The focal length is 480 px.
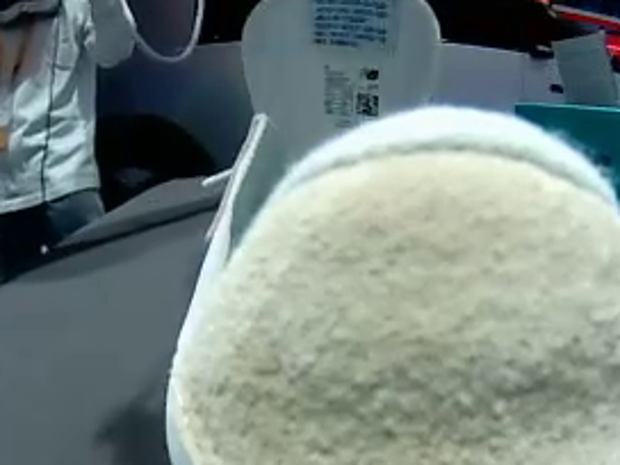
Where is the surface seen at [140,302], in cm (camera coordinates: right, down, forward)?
(-12.6, 4.6, 33.9)

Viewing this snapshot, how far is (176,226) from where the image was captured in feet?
1.830

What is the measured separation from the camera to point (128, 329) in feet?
0.963

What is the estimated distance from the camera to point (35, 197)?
1.147 m

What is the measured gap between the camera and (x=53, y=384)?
0.231m

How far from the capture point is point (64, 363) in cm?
25.3

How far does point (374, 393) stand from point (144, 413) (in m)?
0.188

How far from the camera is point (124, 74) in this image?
248.1cm

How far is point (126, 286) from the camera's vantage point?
376 millimetres

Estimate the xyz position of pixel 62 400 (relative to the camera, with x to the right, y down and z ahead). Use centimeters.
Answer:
(-13.1, 7.8, 21.5)

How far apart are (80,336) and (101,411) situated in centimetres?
9.8

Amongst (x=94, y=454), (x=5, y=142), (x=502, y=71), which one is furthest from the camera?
(x=502, y=71)

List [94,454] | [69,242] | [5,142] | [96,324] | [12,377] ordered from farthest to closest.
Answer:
[5,142] > [69,242] > [96,324] > [12,377] > [94,454]

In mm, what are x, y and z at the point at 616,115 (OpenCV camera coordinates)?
(288, -129, 395)

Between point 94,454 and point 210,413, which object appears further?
point 94,454

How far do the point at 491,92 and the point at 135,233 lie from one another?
7.850 feet

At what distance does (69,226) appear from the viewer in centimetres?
122.3

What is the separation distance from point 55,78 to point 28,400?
3.905 ft

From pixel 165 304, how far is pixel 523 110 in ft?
1.858

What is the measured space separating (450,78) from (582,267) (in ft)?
8.720

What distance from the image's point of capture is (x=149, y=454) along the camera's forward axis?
0.174 m

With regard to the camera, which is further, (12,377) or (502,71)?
(502,71)

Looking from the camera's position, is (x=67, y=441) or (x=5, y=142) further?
(x=5, y=142)
